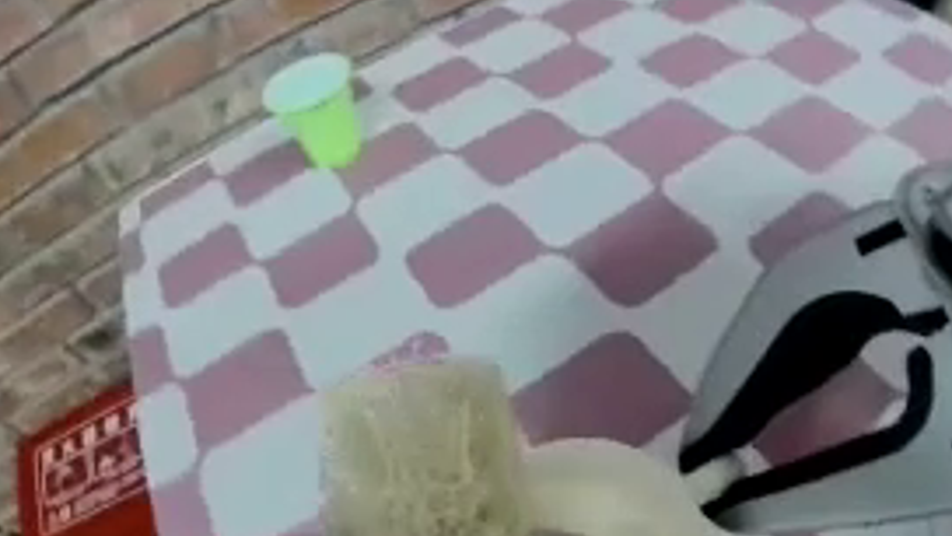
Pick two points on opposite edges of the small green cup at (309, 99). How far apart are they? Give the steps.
True size ≈ 9.1 cm
Opposite edges: (304, 59), (318, 167)
Size in pixels = sqrt((318 - 304)^2 + (167 - 59)^2) = 109 px
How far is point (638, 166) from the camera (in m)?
0.369
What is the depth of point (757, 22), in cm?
43.9
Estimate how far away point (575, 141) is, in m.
0.400
